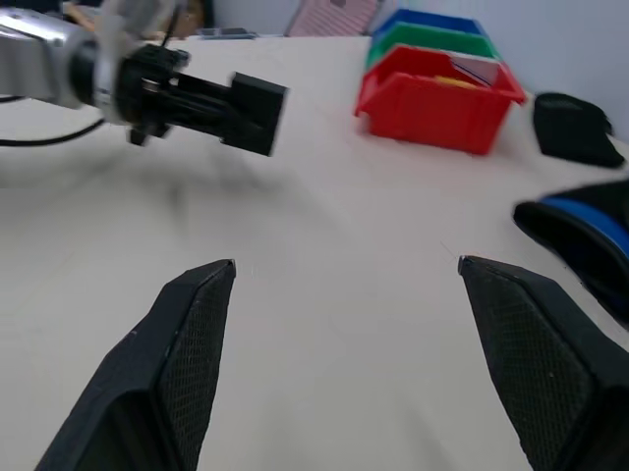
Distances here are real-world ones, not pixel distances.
The distance separating the point at x=564, y=292 and the point at x=391, y=92 is roughly 37.6 cm.
The distance from the camera to the point at x=564, y=292 comes out to 7.3 cm.
The straight-line distance between the point at x=211, y=161 and the point at x=137, y=115 is 10.0 cm.
The point at x=503, y=215 and the point at x=307, y=185 sit about 19.6 cm from each other.
The point at x=211, y=161 lies at roughly 37.6 cm from the camera.
The point at x=137, y=115 lies at roughly 28.2 cm from the camera.
